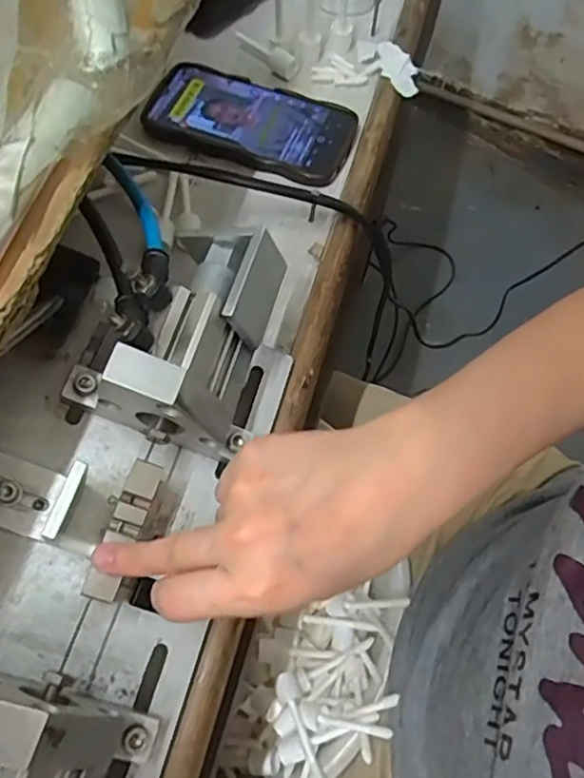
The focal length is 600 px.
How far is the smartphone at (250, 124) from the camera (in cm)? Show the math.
Edges: (151, 95), (349, 154)
Physical size parallel to the image plane ~ 16.9 cm
Size in pixels = sqrt((349 - 151)**2 + (154 - 95)**2) = 207 px
Distance from the camera = focal length * physical size / size in pixels = 600 * 16.9 / 207 = 49.0 cm
